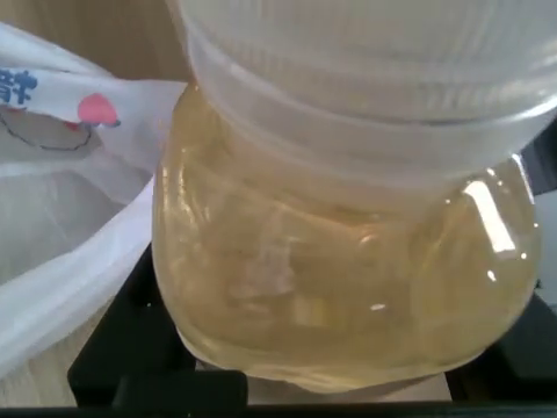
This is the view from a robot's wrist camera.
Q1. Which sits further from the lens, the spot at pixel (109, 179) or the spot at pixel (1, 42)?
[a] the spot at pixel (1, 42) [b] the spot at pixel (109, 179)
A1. b

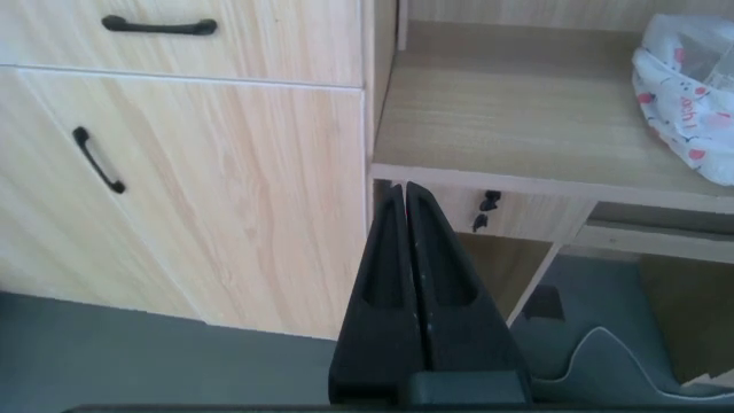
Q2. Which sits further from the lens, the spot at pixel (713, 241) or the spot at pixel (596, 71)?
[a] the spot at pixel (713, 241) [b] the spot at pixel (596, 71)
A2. b

